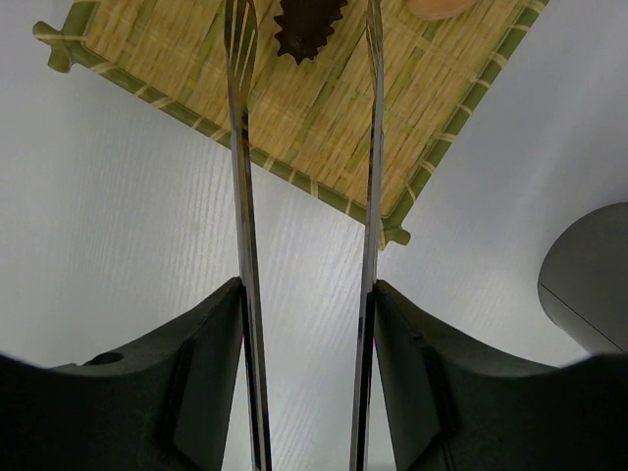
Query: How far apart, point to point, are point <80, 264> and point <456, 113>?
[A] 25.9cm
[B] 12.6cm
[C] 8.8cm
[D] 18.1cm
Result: [A]
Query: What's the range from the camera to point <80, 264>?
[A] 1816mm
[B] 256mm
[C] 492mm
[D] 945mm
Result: [B]
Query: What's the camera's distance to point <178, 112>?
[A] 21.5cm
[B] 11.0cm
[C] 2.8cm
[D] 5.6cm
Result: [A]
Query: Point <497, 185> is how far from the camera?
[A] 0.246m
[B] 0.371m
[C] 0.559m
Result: [A]
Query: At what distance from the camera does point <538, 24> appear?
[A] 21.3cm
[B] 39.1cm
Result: [A]
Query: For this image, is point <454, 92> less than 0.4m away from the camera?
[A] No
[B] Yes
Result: [B]
